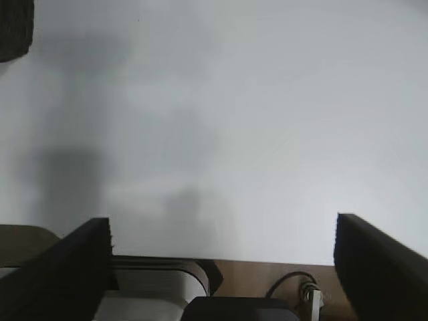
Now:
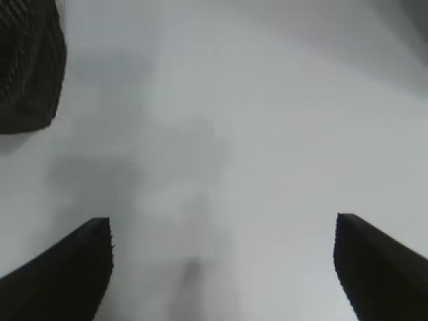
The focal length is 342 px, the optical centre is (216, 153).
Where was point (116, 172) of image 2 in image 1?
[104, 100]
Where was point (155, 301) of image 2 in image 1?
[155, 228]
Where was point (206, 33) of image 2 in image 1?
out of view
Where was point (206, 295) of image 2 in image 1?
[203, 222]
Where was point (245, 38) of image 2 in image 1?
out of view
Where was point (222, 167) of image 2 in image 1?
[217, 94]
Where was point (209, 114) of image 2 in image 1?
[202, 30]
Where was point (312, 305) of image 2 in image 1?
[300, 230]
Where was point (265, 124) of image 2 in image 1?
[264, 42]
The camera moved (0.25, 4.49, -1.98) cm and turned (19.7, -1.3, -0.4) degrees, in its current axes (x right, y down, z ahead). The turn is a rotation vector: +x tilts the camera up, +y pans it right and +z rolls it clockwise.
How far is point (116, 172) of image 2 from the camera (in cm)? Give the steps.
In image 1: (104, 100)
Lens distortion: small
With the camera's turn undone = (104, 100) rotated by (-19.7, 1.3, 0.4) degrees = (112, 218)
Shift in y = 218 - 172 = 46 px
Pixels from centre = 218 - 153 = 65 px
Depth = (focal length * move down - pixels from centre * move ahead) / shift = (342 * 4.49 - 65 * (-1.98)) / 46 = (1535.58 - (-128.7)) / 46 = 1664.28 / 46 = 36.2 cm
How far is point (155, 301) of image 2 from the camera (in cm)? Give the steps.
In image 1: (155, 228)
Lens distortion: small
With the camera's turn undone = (155, 228) rotated by (-19.7, 1.3, 0.4) degrees = (153, 366)
Shift in y = 366 - 301 = 65 px
Pixels from centre = 366 - 153 = 213 px
Depth = (focal length * move down - pixels from centre * move ahead) / shift = (342 * 4.49 - 213 * (-1.98)) / 65 = (1535.58 - (-421.74)) / 65 = 1957.32 / 65 = 30.1 cm
